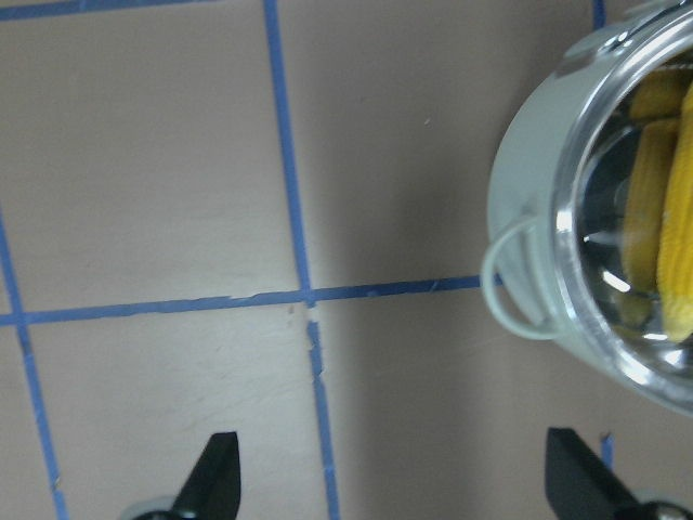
fingertips to the lid under 6.1 in? True or false?
Answer: false
Say whether the arm needs to shift left or right to align with the corn at [675, 262].
Answer: right
How far in the gripper's pointing direction does the corn at [675, 262] lie beyond the fingertips?
Answer: 6.8 in
In the gripper frame, what's the up/down move from the current aim to the corn at [675, 262]?
Answer: up: 1.5 in
